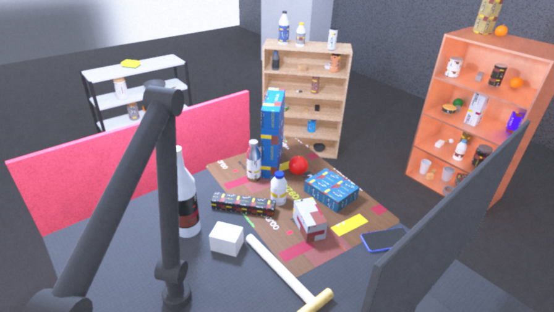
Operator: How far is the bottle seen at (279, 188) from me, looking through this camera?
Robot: ~115.9 cm.
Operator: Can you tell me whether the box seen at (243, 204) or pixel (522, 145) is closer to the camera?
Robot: The box seen at (243, 204).
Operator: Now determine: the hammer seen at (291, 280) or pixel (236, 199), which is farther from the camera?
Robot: Pixel (236, 199).
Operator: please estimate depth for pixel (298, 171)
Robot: ~131.7 cm.
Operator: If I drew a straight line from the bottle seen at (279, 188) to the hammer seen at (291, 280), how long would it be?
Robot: ~32.3 cm.
